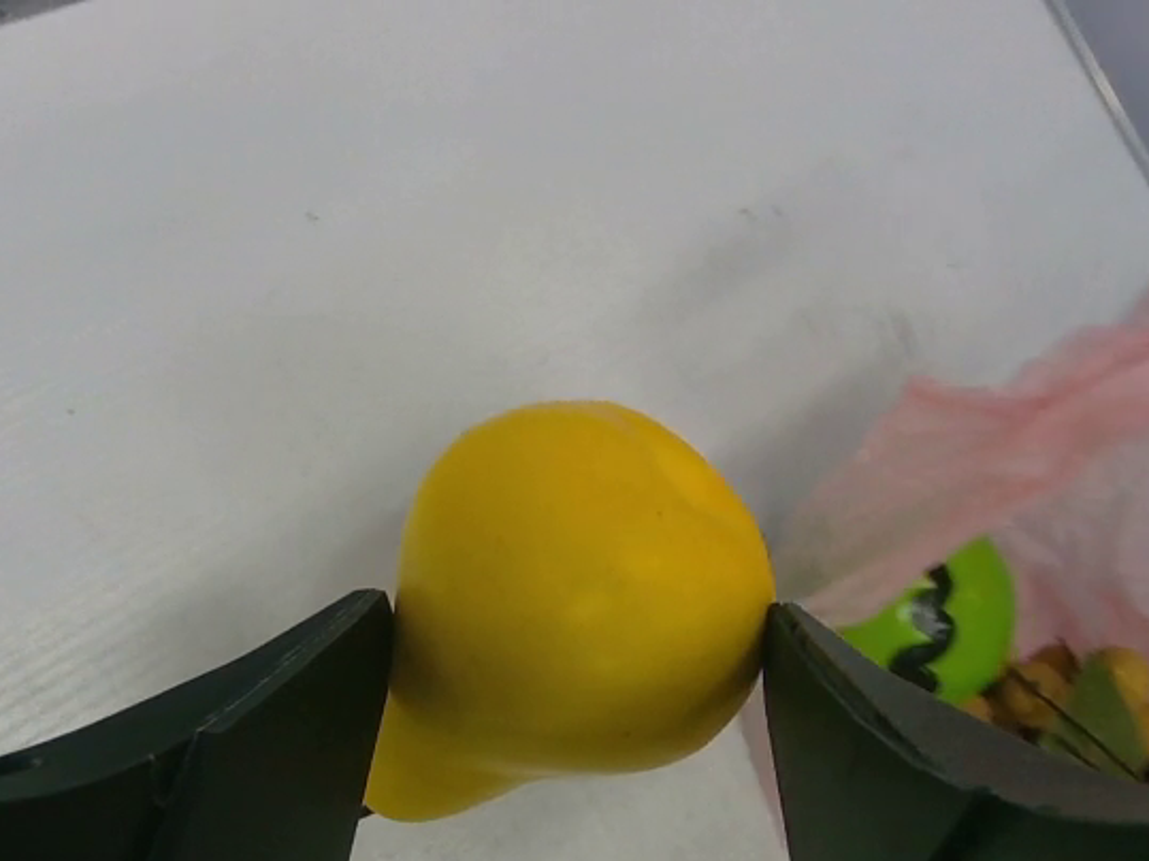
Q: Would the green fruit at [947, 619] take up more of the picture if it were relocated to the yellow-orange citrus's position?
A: yes
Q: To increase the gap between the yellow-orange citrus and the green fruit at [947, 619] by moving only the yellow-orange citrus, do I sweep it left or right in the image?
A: left
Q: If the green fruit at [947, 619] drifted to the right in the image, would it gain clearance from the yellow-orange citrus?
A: yes
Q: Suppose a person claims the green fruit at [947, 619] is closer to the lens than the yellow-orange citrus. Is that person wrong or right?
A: wrong
